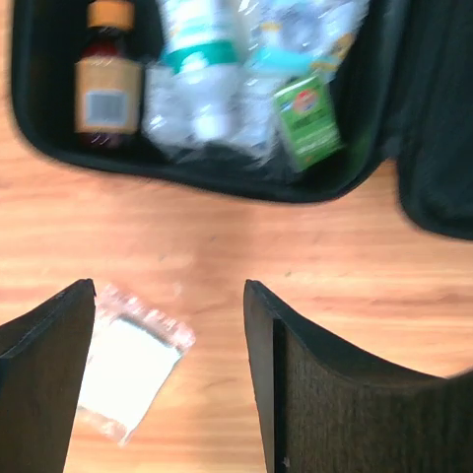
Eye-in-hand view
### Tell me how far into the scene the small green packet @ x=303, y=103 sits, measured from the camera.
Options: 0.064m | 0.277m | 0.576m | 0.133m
0.277m

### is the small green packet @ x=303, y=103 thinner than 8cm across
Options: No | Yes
Yes

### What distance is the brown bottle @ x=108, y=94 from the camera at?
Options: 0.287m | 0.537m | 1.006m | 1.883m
0.287m

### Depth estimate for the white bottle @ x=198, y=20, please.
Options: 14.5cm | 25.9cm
25.9cm

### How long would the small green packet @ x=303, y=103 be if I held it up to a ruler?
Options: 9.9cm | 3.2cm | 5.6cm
5.6cm

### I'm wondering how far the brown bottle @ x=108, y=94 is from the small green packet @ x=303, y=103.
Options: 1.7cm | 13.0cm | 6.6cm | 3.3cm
13.0cm

